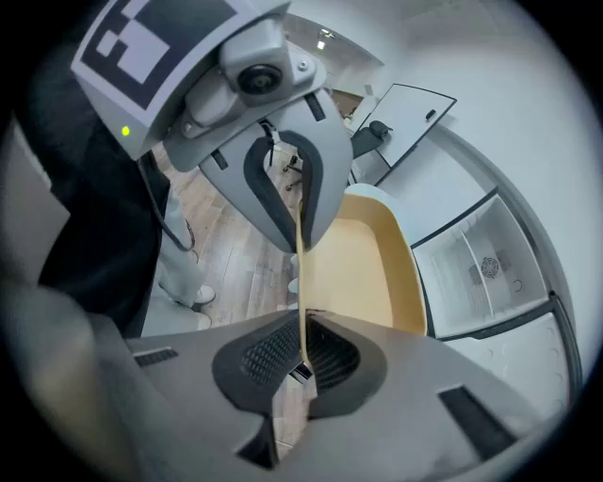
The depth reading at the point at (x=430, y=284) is 46 cm.
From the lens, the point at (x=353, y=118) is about 214 cm away.
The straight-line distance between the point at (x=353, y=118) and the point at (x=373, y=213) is 314 cm.
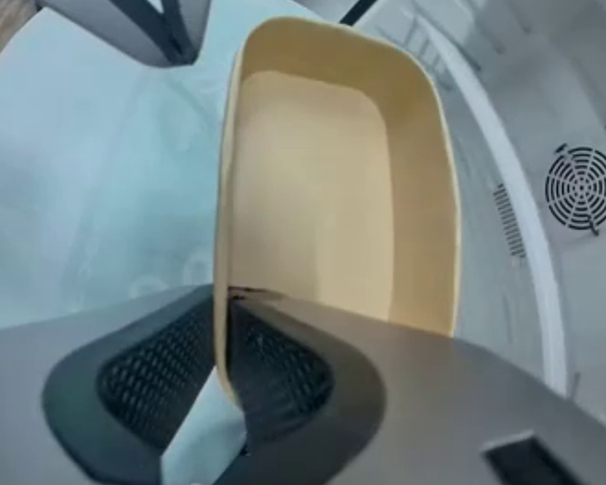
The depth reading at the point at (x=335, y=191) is 16 cm.
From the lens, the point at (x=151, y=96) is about 29 cm away.
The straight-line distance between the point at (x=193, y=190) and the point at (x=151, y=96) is 14 cm.
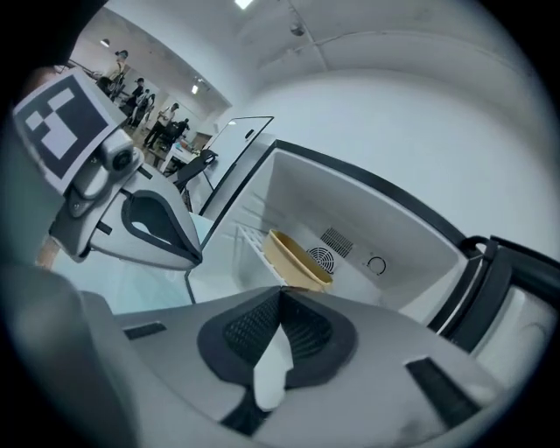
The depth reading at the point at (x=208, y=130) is 291 cm.
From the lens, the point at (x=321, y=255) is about 35 cm away.
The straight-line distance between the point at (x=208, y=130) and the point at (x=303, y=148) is 408 cm.
